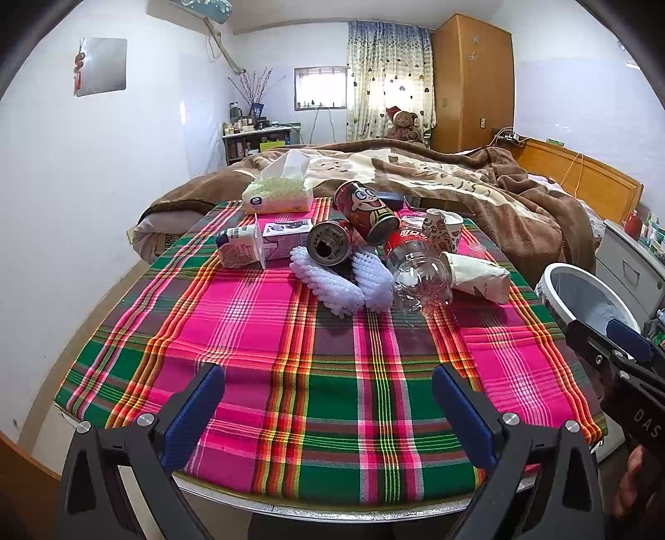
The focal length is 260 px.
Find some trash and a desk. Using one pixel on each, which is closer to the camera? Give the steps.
Trash: at (374, 258), depth: about 28.1 cm
Desk: at (291, 374), depth: about 19.6 cm
Comparison: 19.6 < 28.1
Closer to the camera: desk
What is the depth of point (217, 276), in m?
0.31
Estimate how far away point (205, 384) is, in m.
0.09
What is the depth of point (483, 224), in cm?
66.6
